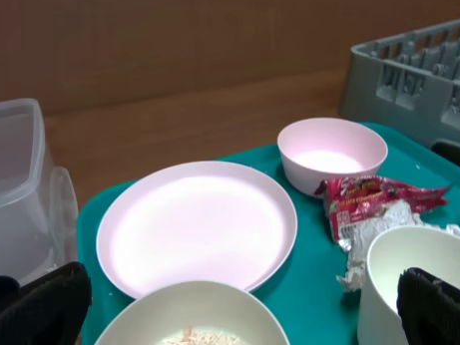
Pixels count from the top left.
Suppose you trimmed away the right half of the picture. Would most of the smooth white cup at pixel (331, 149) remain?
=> no
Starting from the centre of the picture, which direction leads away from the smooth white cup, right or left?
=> left
